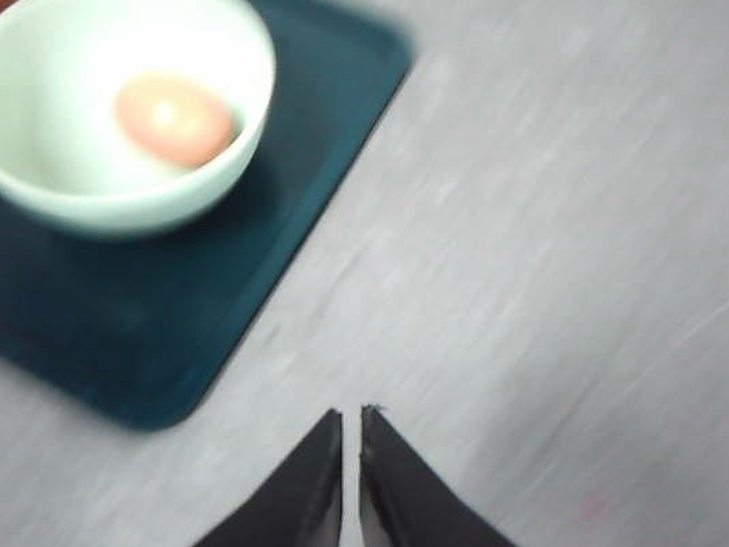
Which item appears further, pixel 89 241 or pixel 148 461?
pixel 89 241

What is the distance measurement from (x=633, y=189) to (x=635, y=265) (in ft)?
0.156

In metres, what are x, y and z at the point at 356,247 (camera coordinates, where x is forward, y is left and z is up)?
(0.312, 0.004, 0.013)

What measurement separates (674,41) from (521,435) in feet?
0.911

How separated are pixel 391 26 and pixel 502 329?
0.658 feet

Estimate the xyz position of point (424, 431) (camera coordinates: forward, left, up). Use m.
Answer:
(0.273, -0.026, -0.069)

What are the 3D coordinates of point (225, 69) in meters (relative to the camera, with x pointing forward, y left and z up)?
(0.293, 0.066, 0.096)

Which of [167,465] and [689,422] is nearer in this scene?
[167,465]

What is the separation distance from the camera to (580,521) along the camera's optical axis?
0.261 metres

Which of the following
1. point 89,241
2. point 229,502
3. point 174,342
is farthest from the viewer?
point 89,241

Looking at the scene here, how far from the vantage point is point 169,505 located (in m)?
0.250

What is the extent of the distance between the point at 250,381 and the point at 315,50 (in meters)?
0.202

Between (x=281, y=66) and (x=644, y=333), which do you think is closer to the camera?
(x=644, y=333)

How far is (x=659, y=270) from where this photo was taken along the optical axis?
1.049ft

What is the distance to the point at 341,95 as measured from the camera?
1.153ft

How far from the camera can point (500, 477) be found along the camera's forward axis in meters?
0.266

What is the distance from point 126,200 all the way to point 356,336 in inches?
4.63

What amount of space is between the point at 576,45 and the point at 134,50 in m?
0.259

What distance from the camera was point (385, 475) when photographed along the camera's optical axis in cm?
9.5

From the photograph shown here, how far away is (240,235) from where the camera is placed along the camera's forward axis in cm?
30.6

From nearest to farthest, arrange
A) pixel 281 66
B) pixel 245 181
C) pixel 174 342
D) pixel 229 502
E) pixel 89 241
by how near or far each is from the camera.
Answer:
pixel 229 502, pixel 174 342, pixel 89 241, pixel 245 181, pixel 281 66

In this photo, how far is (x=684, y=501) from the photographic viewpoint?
26.8 centimetres

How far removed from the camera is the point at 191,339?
10.97 inches
